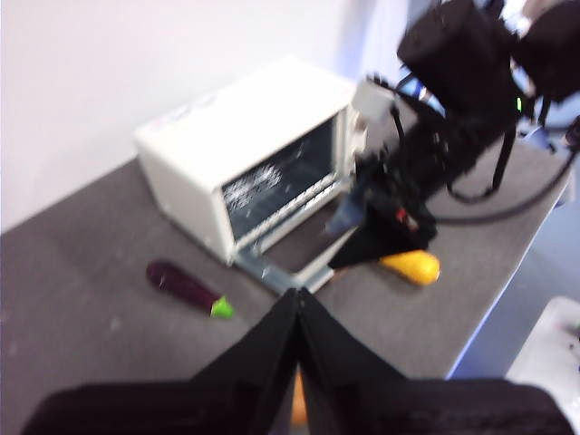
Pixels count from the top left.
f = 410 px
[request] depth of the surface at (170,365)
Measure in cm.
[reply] Estimated at 59.5 centimeters.
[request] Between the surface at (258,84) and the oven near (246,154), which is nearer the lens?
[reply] The oven near (246,154).
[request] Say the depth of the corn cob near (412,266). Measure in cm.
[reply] That's 64.8 centimeters.
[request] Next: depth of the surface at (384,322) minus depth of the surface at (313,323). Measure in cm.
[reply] Something like 52.5 centimeters.
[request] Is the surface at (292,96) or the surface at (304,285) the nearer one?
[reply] That would be the surface at (304,285).
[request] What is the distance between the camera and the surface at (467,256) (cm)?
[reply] 70.5 centimeters or so.
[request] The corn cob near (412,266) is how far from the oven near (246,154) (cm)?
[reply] I'd say 31.1 centimeters.
